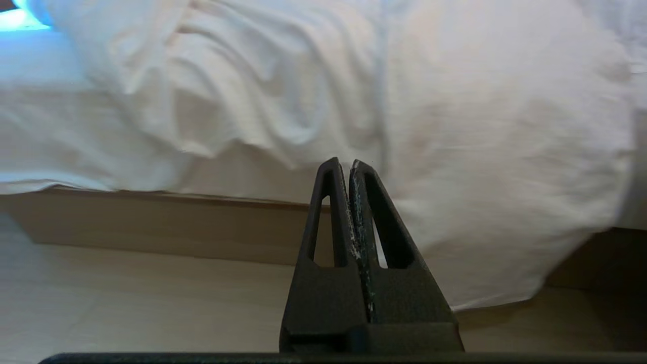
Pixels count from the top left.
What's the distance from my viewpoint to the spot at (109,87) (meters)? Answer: 0.505m
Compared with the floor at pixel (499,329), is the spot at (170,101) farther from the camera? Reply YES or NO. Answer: NO
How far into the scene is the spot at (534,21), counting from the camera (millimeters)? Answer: 454mm
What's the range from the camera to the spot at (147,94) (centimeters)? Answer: 49.2cm
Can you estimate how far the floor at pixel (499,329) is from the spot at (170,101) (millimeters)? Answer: 847mm
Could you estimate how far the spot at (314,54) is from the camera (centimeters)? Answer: 45.3cm
